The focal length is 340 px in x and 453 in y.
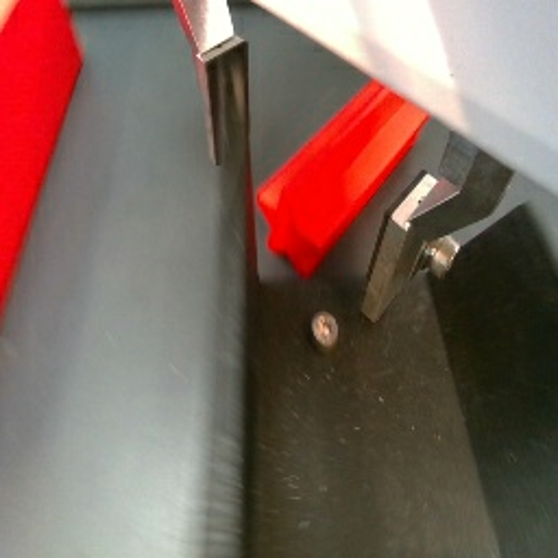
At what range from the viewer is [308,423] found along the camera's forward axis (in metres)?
0.11

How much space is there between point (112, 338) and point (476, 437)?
0.447ft

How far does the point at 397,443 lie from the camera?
11.1 cm

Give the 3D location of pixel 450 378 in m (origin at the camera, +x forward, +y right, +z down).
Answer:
(0.121, 0.063, 0.026)

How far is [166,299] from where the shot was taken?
0.15 m

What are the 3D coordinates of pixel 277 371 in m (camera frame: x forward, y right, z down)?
(0.123, 0.002, 0.024)

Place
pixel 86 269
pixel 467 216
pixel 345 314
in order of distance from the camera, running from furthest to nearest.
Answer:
1. pixel 86 269
2. pixel 345 314
3. pixel 467 216

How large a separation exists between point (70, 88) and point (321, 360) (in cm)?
21.3

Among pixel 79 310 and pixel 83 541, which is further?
pixel 79 310

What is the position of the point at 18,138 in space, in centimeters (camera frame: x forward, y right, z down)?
(16.6, -12.5, -5.3)

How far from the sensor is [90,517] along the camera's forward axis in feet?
0.36

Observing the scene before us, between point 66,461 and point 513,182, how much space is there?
0.734ft

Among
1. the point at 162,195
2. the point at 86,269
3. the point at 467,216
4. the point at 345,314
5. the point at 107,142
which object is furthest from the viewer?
the point at 107,142

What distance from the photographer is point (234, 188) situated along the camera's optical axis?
87 mm

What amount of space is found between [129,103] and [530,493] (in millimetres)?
241

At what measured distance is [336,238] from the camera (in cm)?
14.5

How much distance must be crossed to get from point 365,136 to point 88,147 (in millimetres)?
155

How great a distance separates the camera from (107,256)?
15.9cm

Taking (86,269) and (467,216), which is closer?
(467,216)

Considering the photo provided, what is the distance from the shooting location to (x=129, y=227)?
0.547 ft

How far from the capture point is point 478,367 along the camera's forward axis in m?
0.12

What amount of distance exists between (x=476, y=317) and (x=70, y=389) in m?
0.15

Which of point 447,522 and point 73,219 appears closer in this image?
point 447,522
